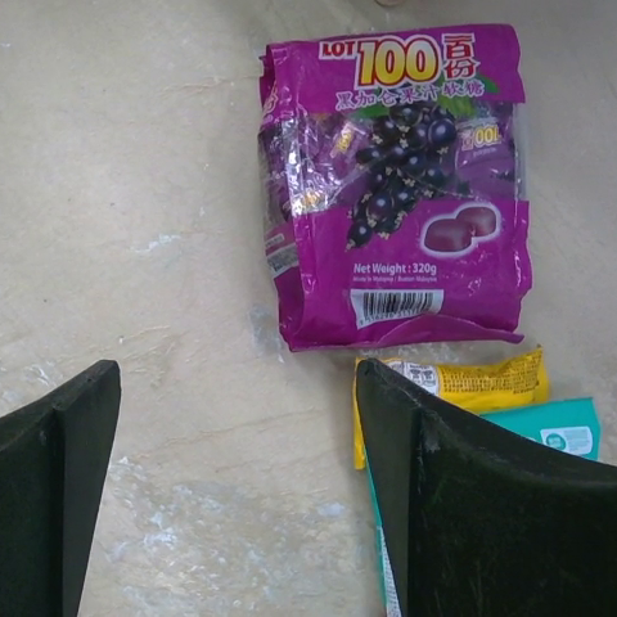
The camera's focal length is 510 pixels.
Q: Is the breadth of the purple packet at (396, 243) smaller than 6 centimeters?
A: no
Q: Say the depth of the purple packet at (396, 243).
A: ~10.1 inches
